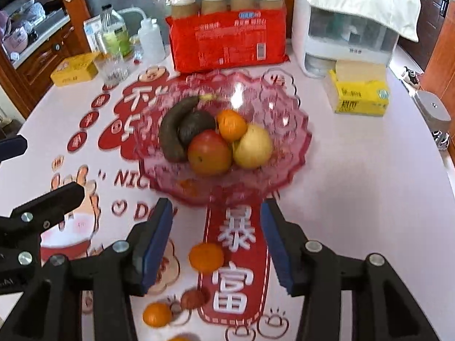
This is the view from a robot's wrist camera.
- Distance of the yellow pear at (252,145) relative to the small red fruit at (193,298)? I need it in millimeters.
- They're about 220 mm apart.
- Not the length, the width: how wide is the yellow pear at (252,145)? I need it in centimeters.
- My estimate is 6.5 cm.
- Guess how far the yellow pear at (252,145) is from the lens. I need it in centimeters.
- It's 31.3 cm away.
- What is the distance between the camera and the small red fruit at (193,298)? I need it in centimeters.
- Depth: 22.6 cm.
